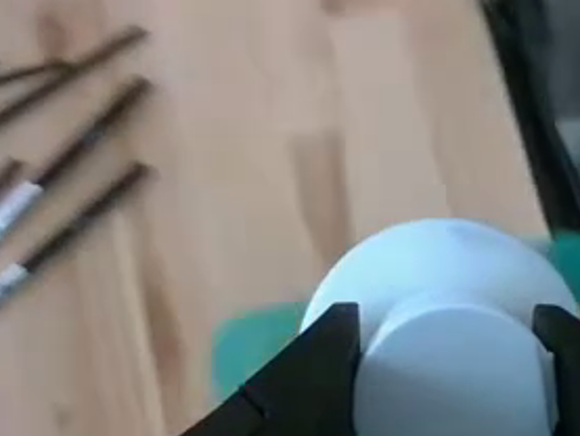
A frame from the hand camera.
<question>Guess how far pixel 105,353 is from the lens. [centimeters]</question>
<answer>approximately 37.3 cm</answer>
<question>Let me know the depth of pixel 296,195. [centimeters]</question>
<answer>approximately 38.7 cm</answer>
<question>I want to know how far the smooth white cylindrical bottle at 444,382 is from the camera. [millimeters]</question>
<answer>approximately 88 mm</answer>
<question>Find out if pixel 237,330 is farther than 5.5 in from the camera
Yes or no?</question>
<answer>yes</answer>
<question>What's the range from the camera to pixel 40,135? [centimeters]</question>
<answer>approximately 40.3 cm</answer>
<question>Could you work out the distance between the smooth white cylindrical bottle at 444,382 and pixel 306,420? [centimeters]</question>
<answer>approximately 2.5 cm</answer>
